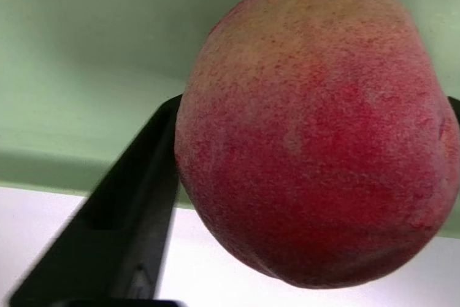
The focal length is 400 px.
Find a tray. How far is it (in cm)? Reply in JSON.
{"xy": [38, 26], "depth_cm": 12.5}
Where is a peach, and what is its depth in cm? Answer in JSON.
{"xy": [317, 131], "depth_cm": 7.4}
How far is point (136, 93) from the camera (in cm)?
13.7
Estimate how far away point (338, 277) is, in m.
0.08
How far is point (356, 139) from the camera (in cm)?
7.4
